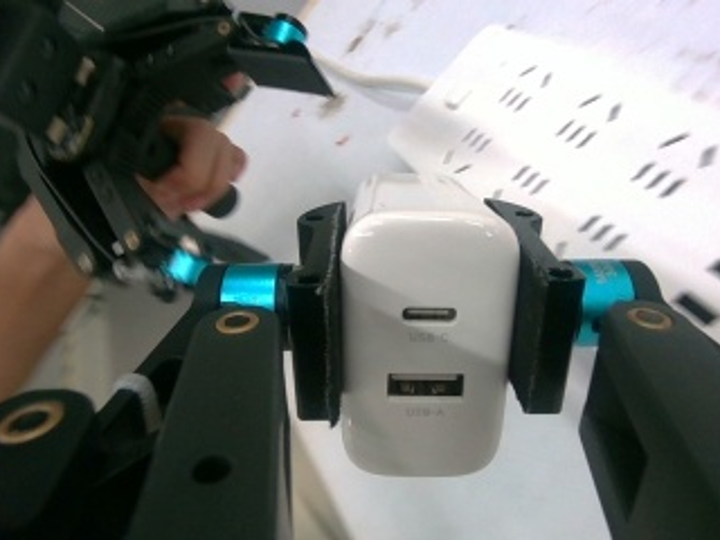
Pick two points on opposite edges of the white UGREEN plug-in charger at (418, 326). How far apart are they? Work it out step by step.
Real size: about 3.3 cm
Opposite edges: (345, 326), (511, 326)
Apparent size = 511 - 345 = 166 px
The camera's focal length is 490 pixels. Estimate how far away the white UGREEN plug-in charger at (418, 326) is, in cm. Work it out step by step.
Distance = focal length * real size / apparent size = 490 * 3.3 / 166 = 9.7 cm
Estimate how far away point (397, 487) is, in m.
0.215
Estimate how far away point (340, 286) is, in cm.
9.6
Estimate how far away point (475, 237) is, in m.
0.091
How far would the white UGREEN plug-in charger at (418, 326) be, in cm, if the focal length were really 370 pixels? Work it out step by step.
Distance = focal length * real size / apparent size = 370 * 3.3 / 166 = 7.4 cm
